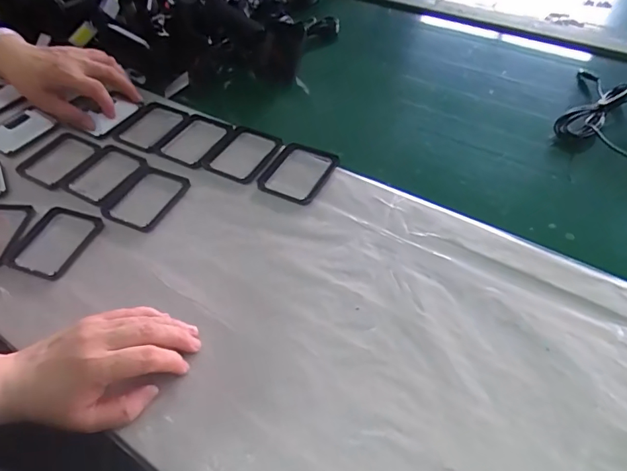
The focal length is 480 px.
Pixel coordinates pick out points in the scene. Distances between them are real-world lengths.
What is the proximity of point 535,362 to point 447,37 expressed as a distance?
0.592 meters

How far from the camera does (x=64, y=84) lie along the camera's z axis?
571 millimetres

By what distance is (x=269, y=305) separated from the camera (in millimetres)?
425

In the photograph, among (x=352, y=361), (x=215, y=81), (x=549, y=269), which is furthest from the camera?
(x=215, y=81)

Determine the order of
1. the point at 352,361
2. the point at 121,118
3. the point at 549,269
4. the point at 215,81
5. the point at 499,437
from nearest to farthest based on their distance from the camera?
1. the point at 499,437
2. the point at 352,361
3. the point at 549,269
4. the point at 121,118
5. the point at 215,81

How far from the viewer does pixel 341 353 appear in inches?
15.47

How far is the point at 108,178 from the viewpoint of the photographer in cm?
55.2

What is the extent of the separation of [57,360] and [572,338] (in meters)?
0.405

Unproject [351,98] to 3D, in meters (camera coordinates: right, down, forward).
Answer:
(0.063, -0.226, 0.787)

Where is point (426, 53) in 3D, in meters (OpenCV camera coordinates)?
(0.179, -0.286, 0.754)

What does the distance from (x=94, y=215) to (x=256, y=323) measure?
0.739 ft

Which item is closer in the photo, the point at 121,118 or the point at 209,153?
the point at 209,153

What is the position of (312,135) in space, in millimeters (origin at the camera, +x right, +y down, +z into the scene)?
(-2, -168, 802)

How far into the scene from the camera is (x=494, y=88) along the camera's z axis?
2.183ft

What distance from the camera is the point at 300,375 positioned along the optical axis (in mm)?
380

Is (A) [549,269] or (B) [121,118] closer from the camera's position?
(A) [549,269]

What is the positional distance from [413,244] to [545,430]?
0.195m

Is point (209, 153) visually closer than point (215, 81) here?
Yes

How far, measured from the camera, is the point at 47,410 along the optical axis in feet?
1.155

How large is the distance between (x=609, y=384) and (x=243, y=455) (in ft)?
0.920

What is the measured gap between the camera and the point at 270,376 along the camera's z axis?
1.246 feet

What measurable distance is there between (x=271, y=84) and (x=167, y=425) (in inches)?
19.62

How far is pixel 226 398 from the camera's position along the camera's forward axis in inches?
14.63
